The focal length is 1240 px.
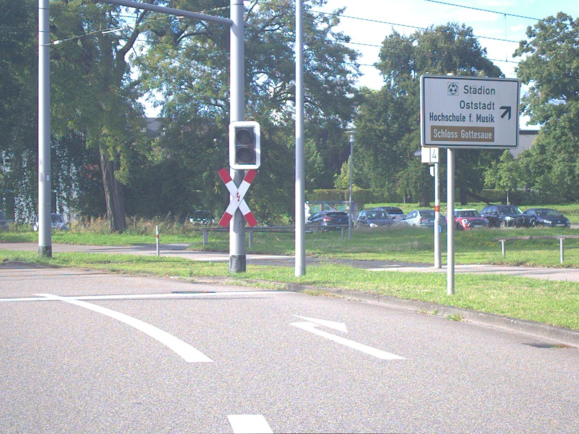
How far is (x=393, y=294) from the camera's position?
19526 millimetres

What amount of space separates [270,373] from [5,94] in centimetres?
2821

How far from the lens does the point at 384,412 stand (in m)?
8.99

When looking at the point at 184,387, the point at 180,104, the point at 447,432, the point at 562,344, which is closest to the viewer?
the point at 447,432

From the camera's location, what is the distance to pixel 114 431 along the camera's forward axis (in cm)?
810

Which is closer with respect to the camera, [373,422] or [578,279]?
[373,422]

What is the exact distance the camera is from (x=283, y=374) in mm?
11062

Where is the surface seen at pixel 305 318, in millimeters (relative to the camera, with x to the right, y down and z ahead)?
(212, 1344, 16596)

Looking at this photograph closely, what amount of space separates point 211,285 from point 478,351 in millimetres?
10814

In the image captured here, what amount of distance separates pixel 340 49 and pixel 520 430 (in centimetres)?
4560

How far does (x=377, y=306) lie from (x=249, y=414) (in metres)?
10.0

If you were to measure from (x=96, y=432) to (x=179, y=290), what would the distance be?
13.9 metres

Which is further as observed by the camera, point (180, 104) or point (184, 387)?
point (180, 104)

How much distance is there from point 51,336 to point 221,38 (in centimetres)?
3721

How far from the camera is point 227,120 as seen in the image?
51502 millimetres

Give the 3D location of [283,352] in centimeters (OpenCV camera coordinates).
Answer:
(-6, 138, 1267)

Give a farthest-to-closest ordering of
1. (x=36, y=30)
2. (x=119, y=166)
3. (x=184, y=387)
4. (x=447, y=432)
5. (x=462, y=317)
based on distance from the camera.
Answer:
1. (x=119, y=166)
2. (x=36, y=30)
3. (x=462, y=317)
4. (x=184, y=387)
5. (x=447, y=432)

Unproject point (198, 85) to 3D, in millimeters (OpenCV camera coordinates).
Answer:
(-3896, -5615, 53229)

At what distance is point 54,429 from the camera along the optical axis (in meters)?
8.15

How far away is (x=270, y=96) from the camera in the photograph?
2008 inches

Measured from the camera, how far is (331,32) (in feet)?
178

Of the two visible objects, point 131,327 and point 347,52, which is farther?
point 347,52

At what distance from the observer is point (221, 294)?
68.1ft
